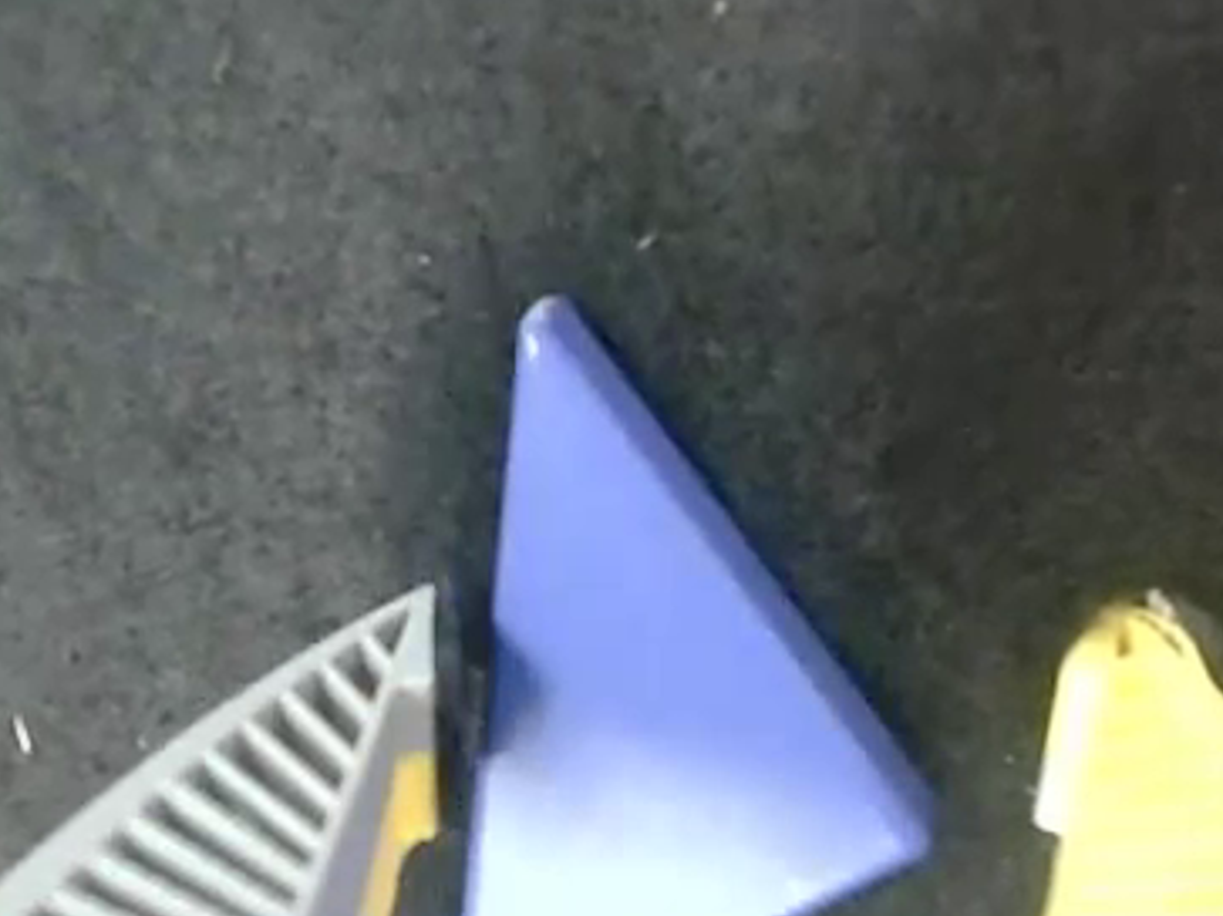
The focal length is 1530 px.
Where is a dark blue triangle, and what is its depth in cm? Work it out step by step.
Location: (655, 715)
Opposite edges: (492, 690), (888, 728)
Size in the image = sqrt((888 - 492)**2 + (728 - 690)**2) = 398 px
True size ~ 3.0 cm
Depth = focal length * true size / size in the image = 1530 * 3.0 / 398 = 11.5 cm
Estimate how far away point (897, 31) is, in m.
0.104
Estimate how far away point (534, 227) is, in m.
0.112
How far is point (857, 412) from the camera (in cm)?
11.2
